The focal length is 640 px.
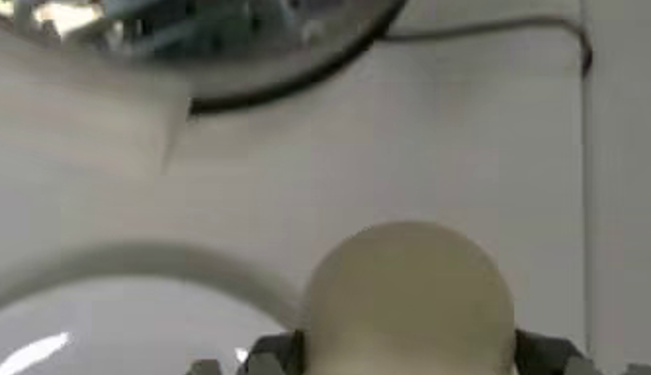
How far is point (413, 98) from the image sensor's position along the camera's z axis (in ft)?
1.714

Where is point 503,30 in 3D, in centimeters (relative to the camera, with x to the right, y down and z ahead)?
(15.6, -13.8, 55.0)

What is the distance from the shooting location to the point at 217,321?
448 millimetres

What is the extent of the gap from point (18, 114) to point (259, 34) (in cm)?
13.4

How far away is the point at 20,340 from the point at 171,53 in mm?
216

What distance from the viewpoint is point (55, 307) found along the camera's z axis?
0.424 m

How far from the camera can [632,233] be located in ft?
1.778

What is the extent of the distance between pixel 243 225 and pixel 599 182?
1.008 feet

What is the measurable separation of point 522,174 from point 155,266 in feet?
0.990

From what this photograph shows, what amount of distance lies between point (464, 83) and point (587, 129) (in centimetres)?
12.1

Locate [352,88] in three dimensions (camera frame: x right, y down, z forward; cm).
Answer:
(2.3, -7.9, 51.3)

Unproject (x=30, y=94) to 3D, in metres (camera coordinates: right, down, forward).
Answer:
(-0.120, -0.038, 0.272)

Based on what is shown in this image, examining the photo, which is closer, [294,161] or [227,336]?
[227,336]

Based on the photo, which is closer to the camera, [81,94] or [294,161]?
[81,94]

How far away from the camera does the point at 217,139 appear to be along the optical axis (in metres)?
0.485

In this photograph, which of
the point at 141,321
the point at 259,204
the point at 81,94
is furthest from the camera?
the point at 259,204

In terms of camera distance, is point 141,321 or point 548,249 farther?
point 548,249

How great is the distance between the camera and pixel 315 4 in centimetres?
36.3

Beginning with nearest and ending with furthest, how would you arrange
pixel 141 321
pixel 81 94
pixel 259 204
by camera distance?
pixel 81 94 < pixel 141 321 < pixel 259 204

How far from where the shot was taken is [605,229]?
21.05 inches

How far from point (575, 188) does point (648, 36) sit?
6.78 inches

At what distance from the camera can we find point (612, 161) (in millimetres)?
548

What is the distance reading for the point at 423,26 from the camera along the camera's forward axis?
1.753 feet
